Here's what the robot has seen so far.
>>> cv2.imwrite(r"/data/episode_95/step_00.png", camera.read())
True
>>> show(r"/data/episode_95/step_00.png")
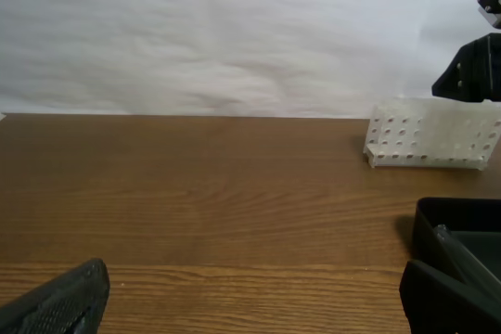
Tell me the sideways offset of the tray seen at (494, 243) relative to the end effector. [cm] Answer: 25.4 cm right
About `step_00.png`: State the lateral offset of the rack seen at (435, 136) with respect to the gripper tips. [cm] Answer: 24.9 cm right
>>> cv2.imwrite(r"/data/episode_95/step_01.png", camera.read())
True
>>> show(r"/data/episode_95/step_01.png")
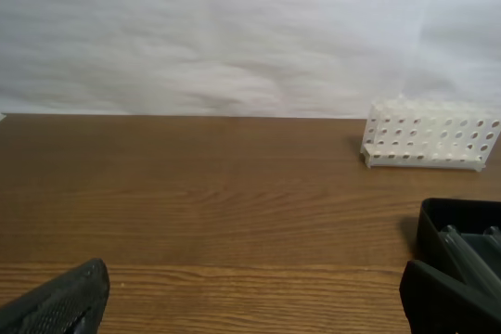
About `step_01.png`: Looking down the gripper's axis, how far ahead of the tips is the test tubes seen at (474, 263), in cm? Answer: 16.9 cm
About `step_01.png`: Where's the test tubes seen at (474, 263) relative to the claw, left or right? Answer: right
